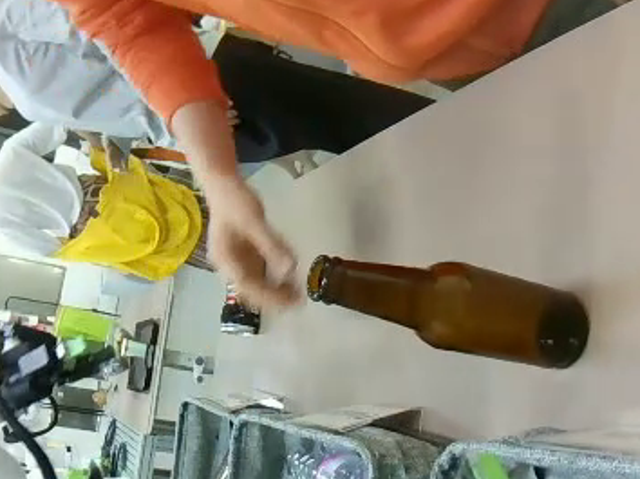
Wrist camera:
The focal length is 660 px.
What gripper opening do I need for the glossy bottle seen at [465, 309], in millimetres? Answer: Just about 52 millimetres.
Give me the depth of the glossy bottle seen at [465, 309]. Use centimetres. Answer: 36.6 centimetres.
